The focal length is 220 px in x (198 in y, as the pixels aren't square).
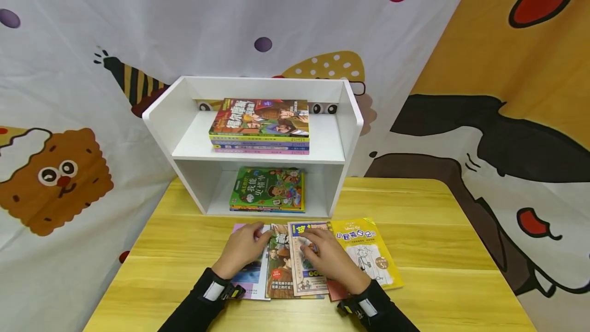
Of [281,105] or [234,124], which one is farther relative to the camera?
[281,105]

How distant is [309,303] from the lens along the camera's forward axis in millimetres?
508

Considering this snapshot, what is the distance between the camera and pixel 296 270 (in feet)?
1.808

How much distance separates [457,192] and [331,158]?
563 mm

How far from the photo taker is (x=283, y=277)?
538 millimetres

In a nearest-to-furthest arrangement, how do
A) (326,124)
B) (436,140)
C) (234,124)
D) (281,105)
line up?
1. (234,124)
2. (281,105)
3. (326,124)
4. (436,140)

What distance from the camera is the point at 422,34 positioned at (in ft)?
1.390

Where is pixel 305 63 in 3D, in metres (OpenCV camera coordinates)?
(0.032, -0.260, 0.493)

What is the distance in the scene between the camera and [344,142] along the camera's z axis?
1.607ft

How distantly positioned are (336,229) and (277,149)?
0.332m

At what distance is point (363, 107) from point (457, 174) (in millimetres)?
449

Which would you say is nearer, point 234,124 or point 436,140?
point 234,124

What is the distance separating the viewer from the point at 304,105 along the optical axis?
1.671 feet

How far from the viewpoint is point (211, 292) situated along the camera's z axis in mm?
419

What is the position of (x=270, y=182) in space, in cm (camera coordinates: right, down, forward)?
(-7.2, 5.9, 71.6)

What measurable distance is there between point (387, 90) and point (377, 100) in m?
0.032

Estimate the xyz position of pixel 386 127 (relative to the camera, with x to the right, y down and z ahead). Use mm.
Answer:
(271, -124, 617)

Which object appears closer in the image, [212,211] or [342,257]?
[342,257]

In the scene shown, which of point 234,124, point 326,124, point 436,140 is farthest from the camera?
point 436,140

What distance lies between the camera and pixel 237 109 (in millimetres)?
490

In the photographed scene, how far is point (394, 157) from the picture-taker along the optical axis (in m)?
0.730

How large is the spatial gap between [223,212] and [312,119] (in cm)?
41.7

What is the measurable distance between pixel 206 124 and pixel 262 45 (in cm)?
24.5
